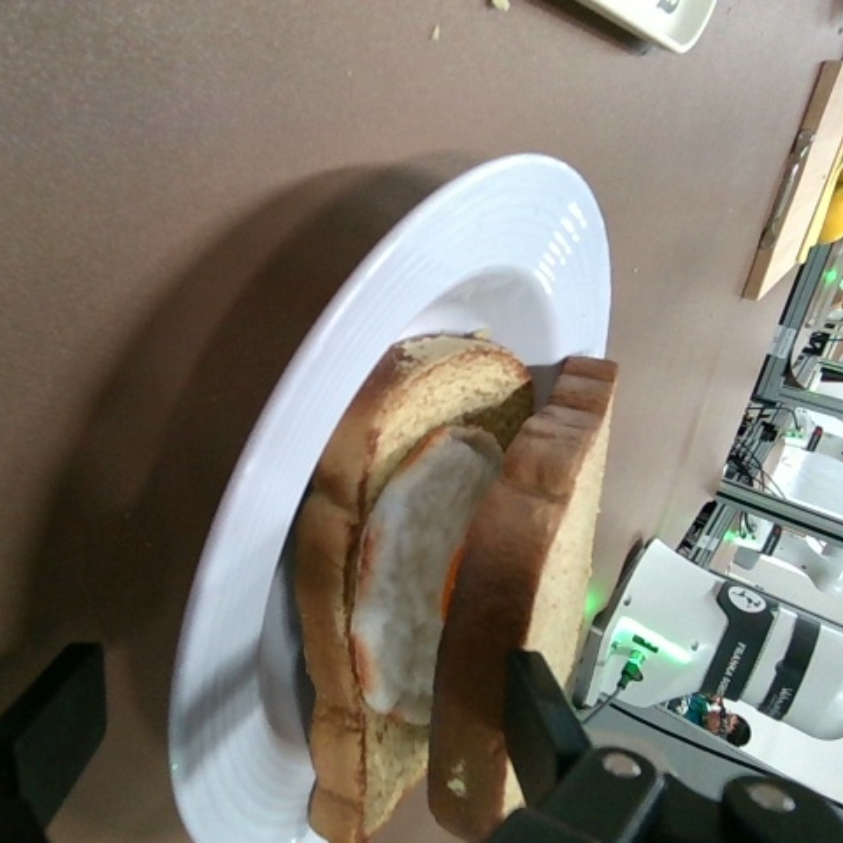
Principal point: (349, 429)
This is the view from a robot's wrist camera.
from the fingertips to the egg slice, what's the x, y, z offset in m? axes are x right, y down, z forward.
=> (0.030, -0.038, 0.021)
